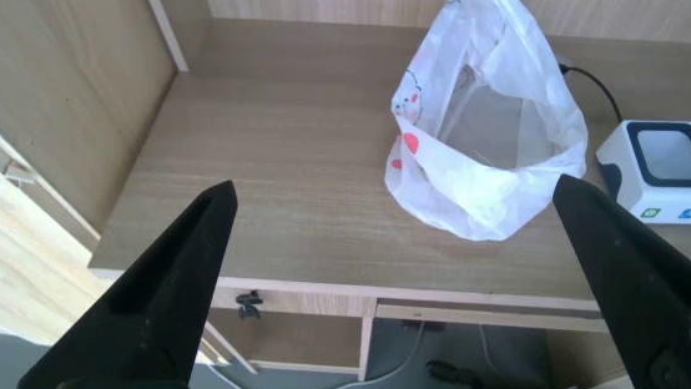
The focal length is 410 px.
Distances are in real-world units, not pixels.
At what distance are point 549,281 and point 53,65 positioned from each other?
54.9 centimetres

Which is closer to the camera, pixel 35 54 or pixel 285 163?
pixel 35 54

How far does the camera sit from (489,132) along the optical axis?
0.554m

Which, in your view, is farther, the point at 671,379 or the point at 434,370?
the point at 434,370

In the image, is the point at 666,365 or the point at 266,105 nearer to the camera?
the point at 666,365

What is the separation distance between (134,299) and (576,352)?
1.057m

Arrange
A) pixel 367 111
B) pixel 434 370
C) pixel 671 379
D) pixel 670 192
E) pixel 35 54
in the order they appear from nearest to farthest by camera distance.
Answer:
pixel 671 379 → pixel 35 54 → pixel 670 192 → pixel 367 111 → pixel 434 370

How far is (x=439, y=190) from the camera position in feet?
1.454

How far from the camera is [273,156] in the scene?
533mm

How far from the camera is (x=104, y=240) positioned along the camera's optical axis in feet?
1.518

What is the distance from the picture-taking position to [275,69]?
0.634 meters

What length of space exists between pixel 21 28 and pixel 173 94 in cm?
22.8

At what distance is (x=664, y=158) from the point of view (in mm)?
461

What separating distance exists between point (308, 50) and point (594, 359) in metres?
0.827

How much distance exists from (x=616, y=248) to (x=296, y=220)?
40.2cm

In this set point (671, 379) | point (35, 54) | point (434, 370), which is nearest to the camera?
point (671, 379)

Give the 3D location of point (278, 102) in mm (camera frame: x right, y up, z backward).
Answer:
(-94, 128, -590)

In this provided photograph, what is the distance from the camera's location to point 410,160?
1.542ft

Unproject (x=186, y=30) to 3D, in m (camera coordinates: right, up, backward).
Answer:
(-0.232, 0.238, -0.614)

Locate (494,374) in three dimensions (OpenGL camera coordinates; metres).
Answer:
(0.376, -0.457, -1.026)

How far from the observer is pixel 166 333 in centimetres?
8.3

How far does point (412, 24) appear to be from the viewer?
0.688 m

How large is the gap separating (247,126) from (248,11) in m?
0.249
